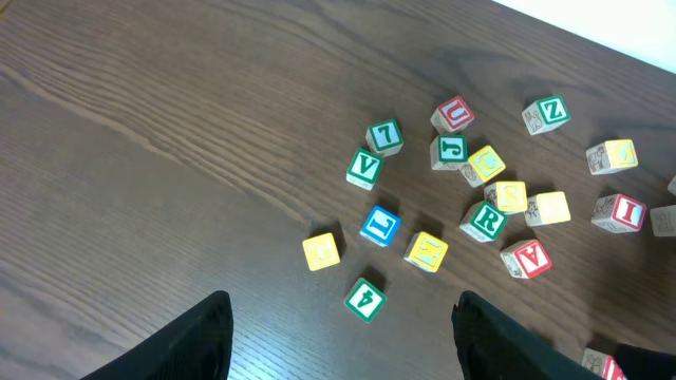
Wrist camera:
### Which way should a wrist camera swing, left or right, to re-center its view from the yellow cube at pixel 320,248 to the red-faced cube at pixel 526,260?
Right

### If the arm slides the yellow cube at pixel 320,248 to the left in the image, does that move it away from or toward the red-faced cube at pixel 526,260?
Away from

